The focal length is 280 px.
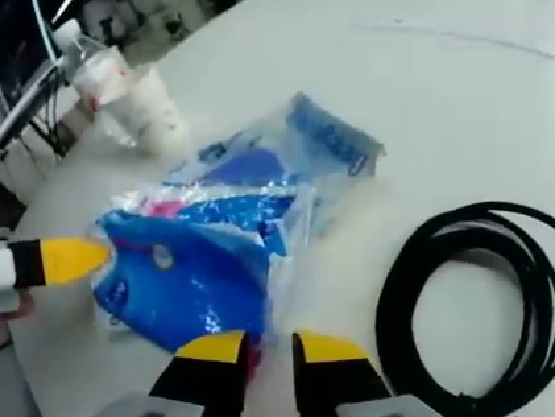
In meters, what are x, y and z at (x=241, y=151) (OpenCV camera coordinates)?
(-0.027, -0.043, 0.208)

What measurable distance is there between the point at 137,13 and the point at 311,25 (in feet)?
13.822

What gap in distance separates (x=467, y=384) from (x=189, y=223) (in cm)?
15.6

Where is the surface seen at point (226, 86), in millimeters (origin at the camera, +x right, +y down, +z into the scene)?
(-62, -149, 313)

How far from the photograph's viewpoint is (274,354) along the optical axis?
12.6 cm

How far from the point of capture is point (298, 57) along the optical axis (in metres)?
0.301

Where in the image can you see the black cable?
(488, 312)

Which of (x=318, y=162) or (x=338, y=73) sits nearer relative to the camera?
(x=318, y=162)

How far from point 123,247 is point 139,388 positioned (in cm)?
9.1

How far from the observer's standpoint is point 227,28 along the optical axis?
1.673ft

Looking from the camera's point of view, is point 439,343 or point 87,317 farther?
point 87,317

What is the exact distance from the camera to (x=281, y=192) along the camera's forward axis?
0.524ft

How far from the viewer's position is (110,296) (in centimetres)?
14.9

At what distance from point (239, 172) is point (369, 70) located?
0.169m

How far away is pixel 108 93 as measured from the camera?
0.237m

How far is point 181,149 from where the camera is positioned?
0.851 feet

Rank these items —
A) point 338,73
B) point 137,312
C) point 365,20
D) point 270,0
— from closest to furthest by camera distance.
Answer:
point 137,312 → point 338,73 → point 365,20 → point 270,0

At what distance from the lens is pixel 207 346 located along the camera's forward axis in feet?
0.306
